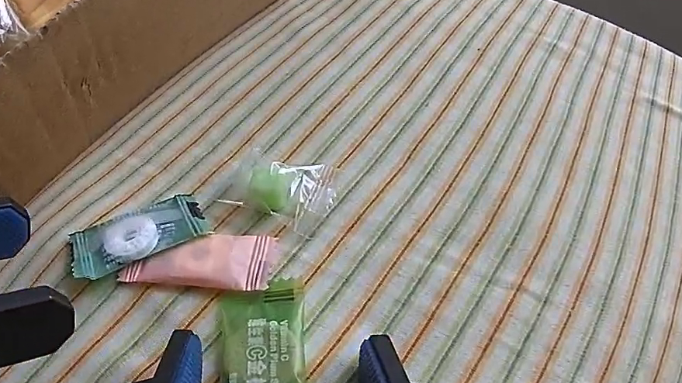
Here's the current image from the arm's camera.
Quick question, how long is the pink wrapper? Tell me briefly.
Roughly 4.4 cm at its longest.
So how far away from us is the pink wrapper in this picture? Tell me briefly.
Depth: 14.5 cm.
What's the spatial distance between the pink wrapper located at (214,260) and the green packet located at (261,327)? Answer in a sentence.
It's about 2.7 cm.
